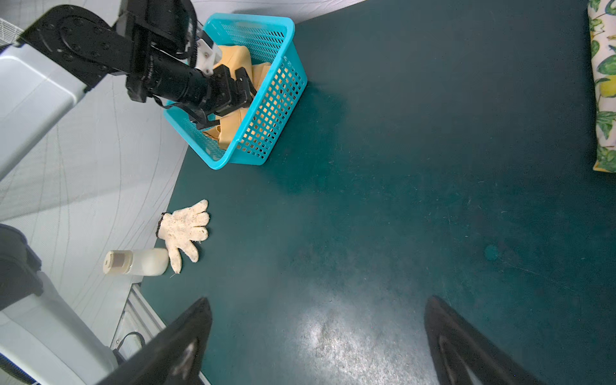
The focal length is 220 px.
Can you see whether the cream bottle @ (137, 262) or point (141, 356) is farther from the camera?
The cream bottle @ (137, 262).
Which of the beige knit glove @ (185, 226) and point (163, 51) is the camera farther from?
The beige knit glove @ (185, 226).
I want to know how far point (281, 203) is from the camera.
0.406 m.
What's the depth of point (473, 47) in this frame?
0.293 m.
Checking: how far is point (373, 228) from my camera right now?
0.305 m.
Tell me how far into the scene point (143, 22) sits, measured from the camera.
0.255 m.
